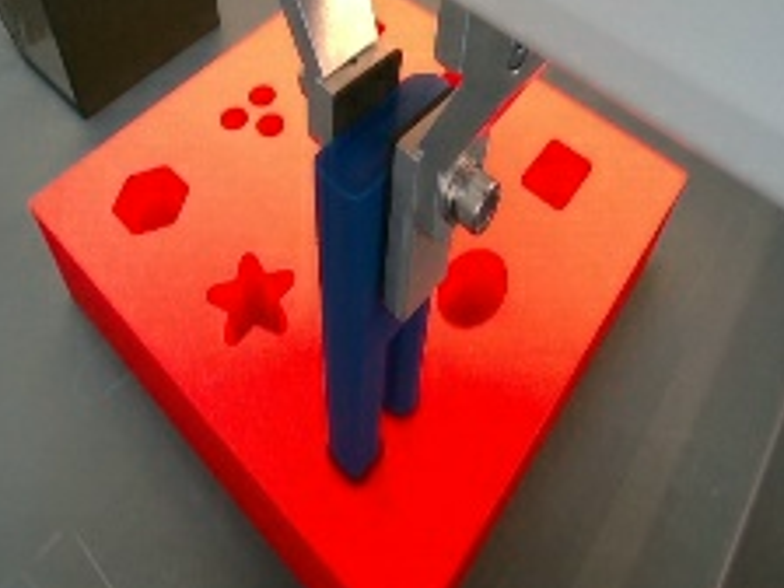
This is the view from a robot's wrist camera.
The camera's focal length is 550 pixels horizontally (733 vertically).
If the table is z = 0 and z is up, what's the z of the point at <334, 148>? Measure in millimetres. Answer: 145 millimeters
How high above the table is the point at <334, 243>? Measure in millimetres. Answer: 133 millimeters
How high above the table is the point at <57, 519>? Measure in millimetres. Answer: 0 millimeters
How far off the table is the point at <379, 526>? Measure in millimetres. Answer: 49 millimeters
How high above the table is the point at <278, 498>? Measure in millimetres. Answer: 49 millimeters
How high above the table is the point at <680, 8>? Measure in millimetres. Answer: 195 millimeters
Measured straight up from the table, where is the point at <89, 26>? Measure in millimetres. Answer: 41 millimeters
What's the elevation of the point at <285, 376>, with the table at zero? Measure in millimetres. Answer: 49 millimeters
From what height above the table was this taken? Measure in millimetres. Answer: 227 millimeters
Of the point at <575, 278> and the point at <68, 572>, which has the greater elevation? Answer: the point at <575, 278>
